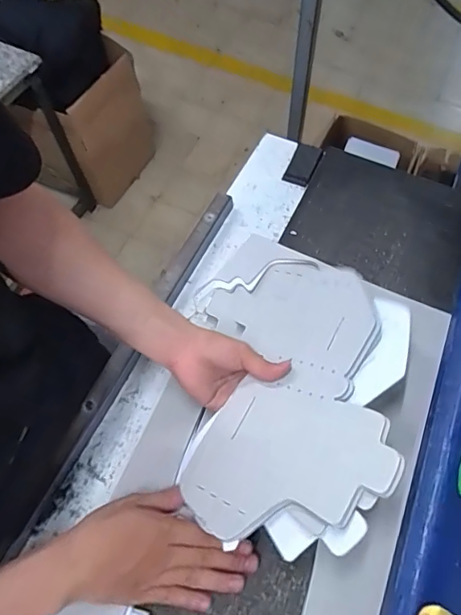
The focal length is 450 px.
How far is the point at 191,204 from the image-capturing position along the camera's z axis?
1.900m

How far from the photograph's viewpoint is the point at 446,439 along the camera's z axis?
423mm

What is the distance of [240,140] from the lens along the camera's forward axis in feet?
6.602

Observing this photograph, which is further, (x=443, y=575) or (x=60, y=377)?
(x=60, y=377)

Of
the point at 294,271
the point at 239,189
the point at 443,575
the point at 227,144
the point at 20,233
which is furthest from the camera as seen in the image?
the point at 227,144

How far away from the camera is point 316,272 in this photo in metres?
0.615

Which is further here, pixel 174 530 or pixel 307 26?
pixel 307 26

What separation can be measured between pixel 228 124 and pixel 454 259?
166.5 centimetres

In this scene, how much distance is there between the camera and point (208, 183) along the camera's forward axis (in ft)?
6.488

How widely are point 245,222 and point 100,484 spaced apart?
15.46 inches

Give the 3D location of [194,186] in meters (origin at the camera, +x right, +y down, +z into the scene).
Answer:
(-0.148, -0.536, 1.937)

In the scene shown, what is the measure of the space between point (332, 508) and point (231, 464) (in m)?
0.107

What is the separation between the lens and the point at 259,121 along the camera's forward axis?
200.0 cm

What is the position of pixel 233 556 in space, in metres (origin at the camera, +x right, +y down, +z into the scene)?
(0.008, 0.240, 0.489)

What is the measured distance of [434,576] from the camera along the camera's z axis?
0.382 m

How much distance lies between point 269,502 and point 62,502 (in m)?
0.253

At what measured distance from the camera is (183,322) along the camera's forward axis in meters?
0.518

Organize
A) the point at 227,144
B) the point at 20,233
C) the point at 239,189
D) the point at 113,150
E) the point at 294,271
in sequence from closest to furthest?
1. the point at 20,233
2. the point at 294,271
3. the point at 239,189
4. the point at 113,150
5. the point at 227,144

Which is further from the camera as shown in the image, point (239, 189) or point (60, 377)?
point (239, 189)

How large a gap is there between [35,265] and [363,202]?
466mm

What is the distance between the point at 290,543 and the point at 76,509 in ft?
0.816

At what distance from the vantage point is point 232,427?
19.50 inches

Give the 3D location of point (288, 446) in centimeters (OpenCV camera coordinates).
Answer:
(6.0, 13.1, 46.2)
